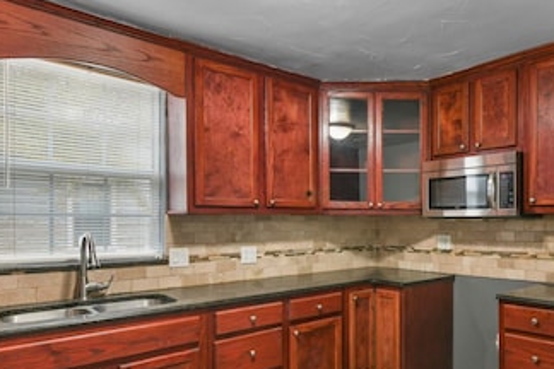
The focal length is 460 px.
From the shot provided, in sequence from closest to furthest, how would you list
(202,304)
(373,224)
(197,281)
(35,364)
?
(35,364) < (202,304) < (197,281) < (373,224)

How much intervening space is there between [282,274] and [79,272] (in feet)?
4.54

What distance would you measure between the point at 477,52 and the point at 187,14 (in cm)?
172

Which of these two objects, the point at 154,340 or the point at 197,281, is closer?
the point at 154,340

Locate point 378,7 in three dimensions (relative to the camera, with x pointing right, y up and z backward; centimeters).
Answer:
(53, 88, -235)

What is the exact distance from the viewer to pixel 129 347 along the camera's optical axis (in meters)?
2.30

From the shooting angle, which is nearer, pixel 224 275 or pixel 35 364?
pixel 35 364

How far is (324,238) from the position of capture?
3836 mm

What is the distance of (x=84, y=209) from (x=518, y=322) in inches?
99.9

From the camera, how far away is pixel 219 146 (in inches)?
119

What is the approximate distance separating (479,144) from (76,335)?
2.54 meters

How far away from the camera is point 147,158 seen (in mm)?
3103

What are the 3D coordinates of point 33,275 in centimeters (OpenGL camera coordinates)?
(-120, -48, -265)

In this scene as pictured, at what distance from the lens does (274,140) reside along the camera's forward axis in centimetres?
325

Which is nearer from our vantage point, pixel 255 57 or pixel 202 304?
pixel 202 304

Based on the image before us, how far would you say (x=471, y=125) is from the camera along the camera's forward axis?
10.0ft

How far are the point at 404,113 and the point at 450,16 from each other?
1171mm

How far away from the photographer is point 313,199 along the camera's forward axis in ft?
11.2

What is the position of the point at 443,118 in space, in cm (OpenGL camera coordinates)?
(123, 49, -328)

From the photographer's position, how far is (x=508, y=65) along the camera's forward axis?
2.82 meters

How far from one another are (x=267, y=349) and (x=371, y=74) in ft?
6.78

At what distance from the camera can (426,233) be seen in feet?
12.2

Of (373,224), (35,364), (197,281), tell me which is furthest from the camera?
(373,224)
